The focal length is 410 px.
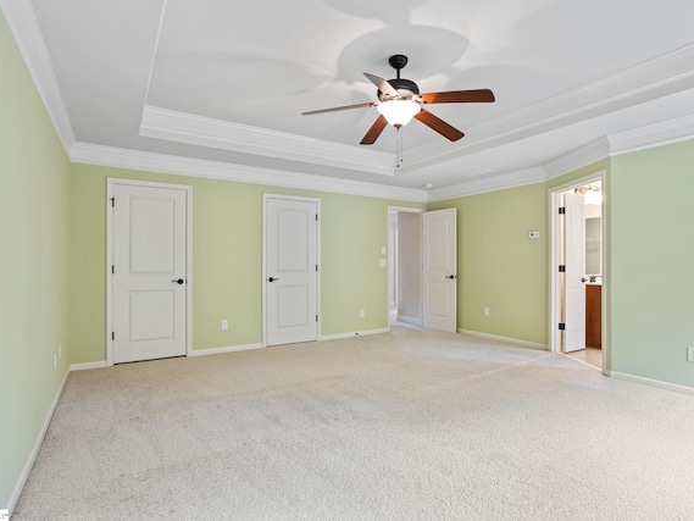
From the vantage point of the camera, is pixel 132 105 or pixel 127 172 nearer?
pixel 132 105

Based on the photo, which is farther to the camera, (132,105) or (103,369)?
(103,369)

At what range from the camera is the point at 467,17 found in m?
2.50

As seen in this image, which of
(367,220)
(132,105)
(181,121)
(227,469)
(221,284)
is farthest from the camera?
(367,220)

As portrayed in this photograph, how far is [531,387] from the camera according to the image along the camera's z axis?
376 cm

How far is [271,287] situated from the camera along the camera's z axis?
570 cm

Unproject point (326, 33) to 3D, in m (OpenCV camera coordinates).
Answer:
(-0.13, -1.48, 2.70)

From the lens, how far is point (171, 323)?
5.02m

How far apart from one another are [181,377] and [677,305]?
15.5ft

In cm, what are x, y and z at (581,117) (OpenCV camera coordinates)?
(205, -125, 354)

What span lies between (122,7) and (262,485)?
8.35ft

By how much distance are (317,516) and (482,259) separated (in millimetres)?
5004

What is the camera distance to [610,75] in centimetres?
313

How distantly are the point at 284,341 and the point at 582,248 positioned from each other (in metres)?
4.21

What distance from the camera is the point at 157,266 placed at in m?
4.95

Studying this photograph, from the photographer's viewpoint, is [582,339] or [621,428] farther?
[582,339]

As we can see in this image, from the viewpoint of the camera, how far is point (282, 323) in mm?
5779

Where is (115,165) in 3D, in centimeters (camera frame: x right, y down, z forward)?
(-257, -106, 471)

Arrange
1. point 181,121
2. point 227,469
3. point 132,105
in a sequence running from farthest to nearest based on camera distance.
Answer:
point 181,121 → point 132,105 → point 227,469

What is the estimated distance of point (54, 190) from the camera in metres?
3.49

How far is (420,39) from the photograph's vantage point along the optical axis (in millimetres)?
2769

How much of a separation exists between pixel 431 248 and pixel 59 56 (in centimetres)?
551

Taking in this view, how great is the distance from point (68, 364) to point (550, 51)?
5213mm
